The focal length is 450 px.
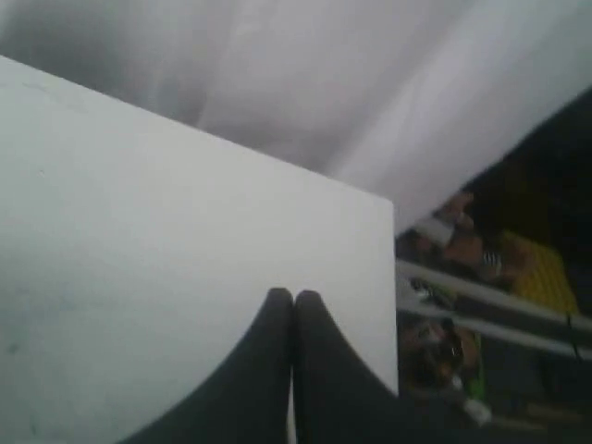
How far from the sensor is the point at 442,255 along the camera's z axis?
5.214ft

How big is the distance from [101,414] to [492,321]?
1.504 metres

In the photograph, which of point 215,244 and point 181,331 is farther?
point 215,244

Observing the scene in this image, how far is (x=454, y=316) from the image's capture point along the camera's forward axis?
4.918 ft

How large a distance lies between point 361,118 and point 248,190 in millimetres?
210

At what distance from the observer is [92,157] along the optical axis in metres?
0.501

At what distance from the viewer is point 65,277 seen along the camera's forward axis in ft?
1.389

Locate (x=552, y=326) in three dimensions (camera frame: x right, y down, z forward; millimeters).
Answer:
(961, 461, 1717)

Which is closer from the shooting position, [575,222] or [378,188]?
[378,188]

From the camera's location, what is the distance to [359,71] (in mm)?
599

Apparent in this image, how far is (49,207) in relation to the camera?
452 millimetres

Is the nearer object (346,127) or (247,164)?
(247,164)

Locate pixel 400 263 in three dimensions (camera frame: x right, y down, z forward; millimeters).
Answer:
(343, 198, 1492)

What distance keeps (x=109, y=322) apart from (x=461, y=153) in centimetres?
51.4

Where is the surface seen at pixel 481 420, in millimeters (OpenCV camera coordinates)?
(570, 668, 1409)

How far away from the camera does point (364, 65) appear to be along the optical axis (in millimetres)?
591

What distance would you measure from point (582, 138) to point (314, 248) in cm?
127.2

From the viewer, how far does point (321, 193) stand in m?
0.612

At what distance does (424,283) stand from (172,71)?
3.718 ft

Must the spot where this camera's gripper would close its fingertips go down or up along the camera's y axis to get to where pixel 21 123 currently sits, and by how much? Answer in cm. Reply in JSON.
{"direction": "up", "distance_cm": 11.6}

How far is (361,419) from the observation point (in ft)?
0.214

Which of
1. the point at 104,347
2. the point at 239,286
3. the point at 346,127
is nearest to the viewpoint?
the point at 104,347

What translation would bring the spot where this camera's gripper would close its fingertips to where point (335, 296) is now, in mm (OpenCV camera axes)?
(48, 79, 415)

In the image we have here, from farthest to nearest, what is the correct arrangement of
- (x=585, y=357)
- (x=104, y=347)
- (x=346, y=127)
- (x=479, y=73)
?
1. (x=585, y=357)
2. (x=346, y=127)
3. (x=479, y=73)
4. (x=104, y=347)

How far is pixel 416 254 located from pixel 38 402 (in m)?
1.350

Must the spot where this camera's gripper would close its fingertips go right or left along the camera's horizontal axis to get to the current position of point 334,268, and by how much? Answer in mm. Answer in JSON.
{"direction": "right", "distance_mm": 48}

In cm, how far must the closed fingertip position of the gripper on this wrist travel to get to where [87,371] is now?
34.2
